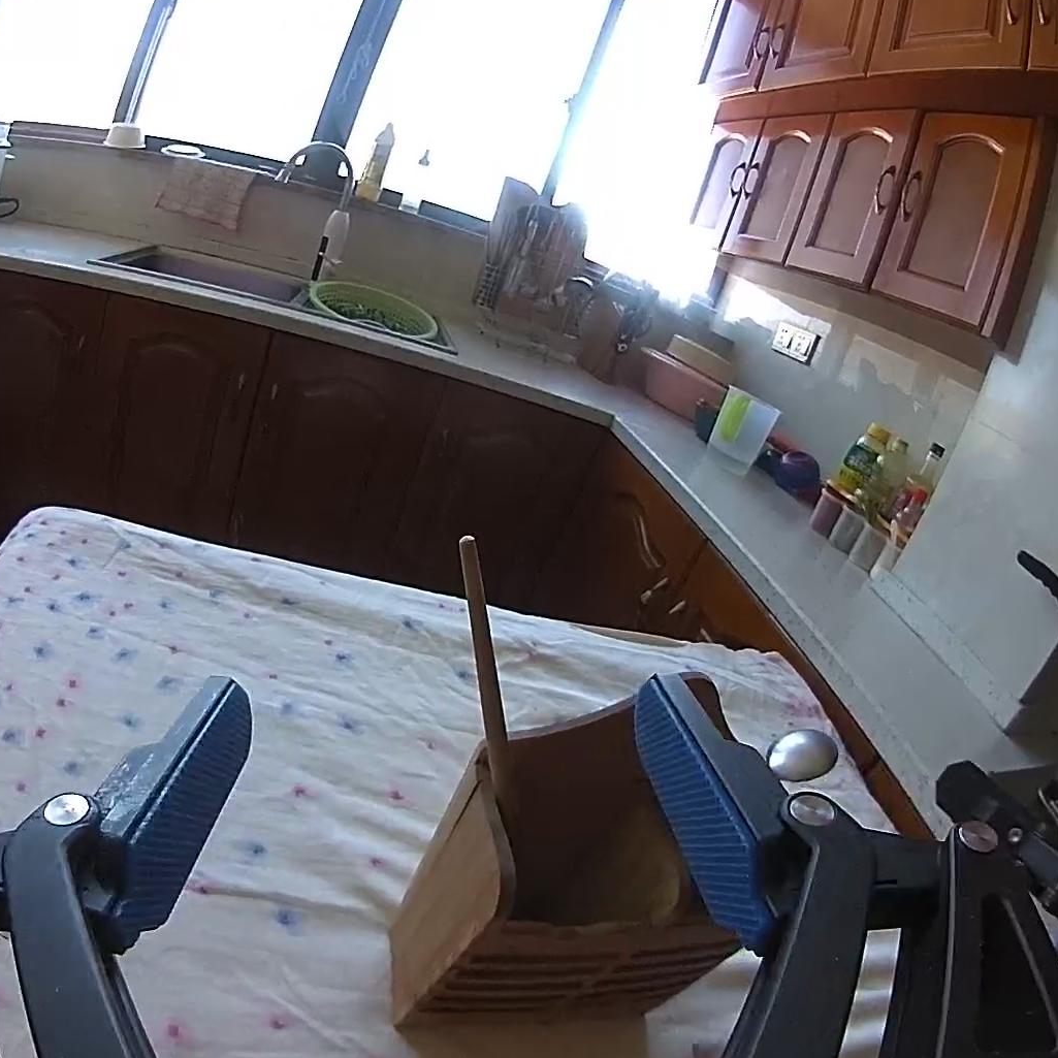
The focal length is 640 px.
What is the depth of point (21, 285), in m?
1.042
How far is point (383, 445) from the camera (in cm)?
129.6
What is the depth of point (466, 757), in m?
0.401
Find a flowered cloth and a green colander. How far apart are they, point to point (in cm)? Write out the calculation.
Flowered cloth: pixel (92, 628), depth ~ 38.4 cm
Green colander: pixel (350, 301), depth ~ 138.5 cm
Offset across the image ~ 56.2 cm
Depth offset = 138.5 - 38.4 = 100.1 cm
Total distance = sqrt(offset across the image**2 + depth offset**2) = sqrt(56.2**2 + 100.1**2) = 114.8 cm
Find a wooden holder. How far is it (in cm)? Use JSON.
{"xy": [573, 911], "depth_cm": 23.2}
